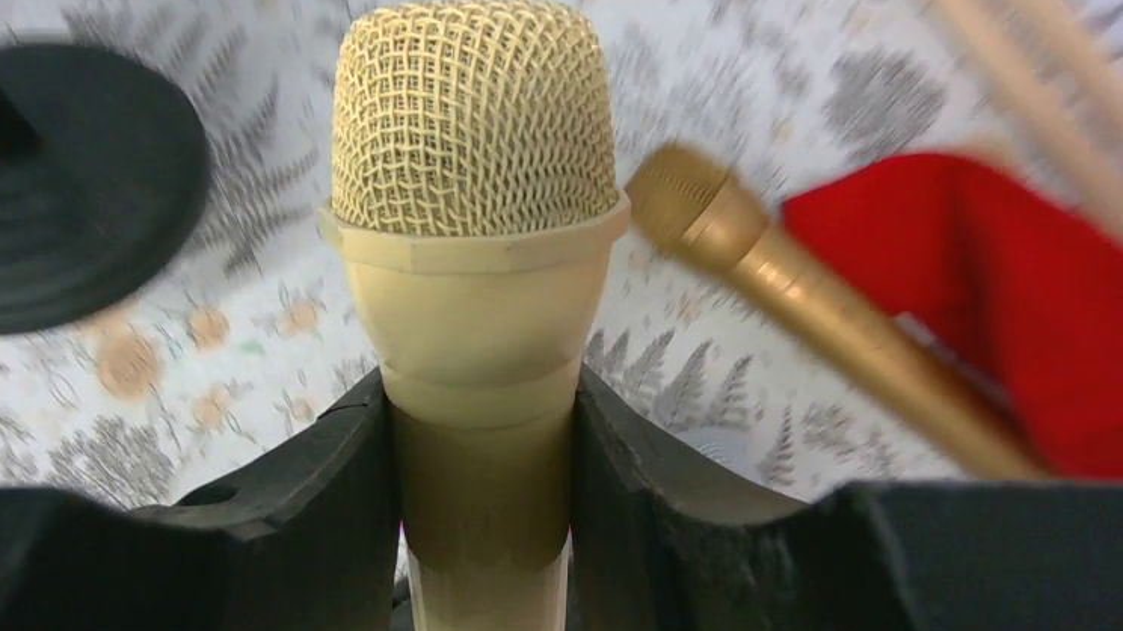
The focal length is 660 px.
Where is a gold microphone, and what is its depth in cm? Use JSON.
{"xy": [702, 219], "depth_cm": 26.1}
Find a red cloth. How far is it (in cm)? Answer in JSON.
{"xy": [965, 252], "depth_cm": 28.5}
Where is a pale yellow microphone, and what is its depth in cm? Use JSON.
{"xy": [476, 212], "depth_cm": 8.6}
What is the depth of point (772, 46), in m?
0.321
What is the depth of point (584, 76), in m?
0.090
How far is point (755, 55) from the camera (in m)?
0.320
